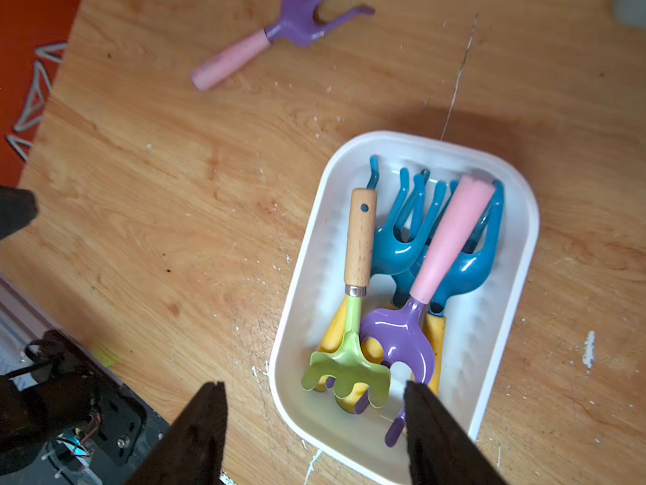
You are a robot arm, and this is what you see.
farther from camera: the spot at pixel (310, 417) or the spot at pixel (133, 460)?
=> The spot at pixel (133, 460) is the farther one.
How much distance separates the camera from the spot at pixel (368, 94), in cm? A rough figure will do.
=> Approximately 32 centimeters.
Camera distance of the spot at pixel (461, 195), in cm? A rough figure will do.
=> Around 24 centimeters.
